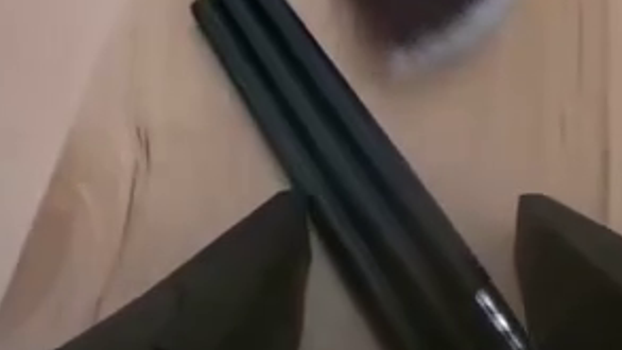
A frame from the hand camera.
* **the spot at pixel (x=32, y=185) observed depth (millimetres):** 106
* **the spot at pixel (x=192, y=28) range from camera (millimetres):** 116
* **est. distance the spot at pixel (x=32, y=185) to the spot at pixel (x=440, y=20) (millimetres):** 70
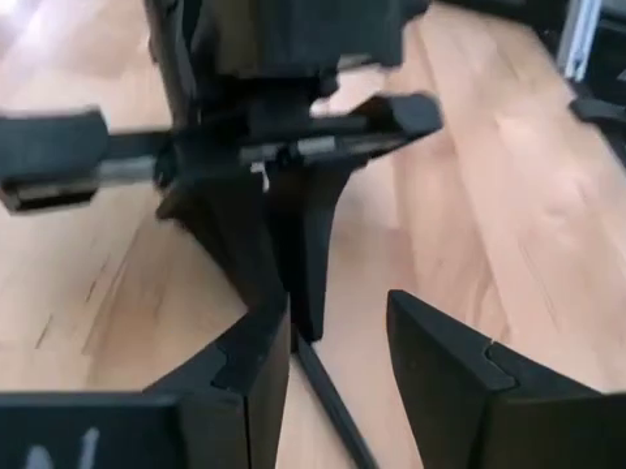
* **the spot at pixel (x=410, y=65) observed depth (millimetres):** 363
* **the spot at pixel (x=290, y=435) range from camera (millimetres):** 157
* **est. distance the spot at pixel (x=290, y=435) to the spot at pixel (x=410, y=65) (millimetres):** 315
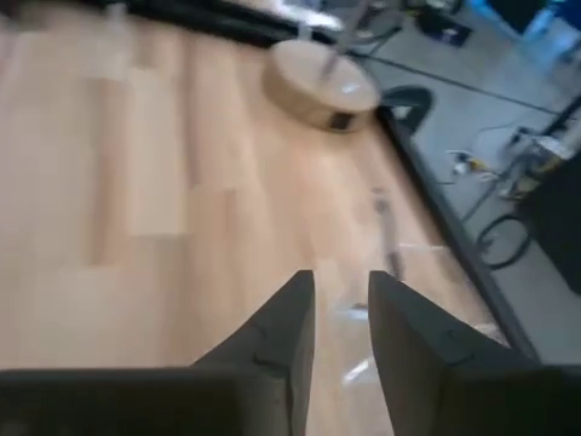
* **the spot at pixel (x=410, y=38) observed depth (millimetres):** 3473
* **the spot at pixel (x=378, y=247) range from camera (millimetres):** 353
* **est. distance the spot at pixel (x=378, y=247) to the spot at pixel (x=525, y=292) (millimetres):** 1784
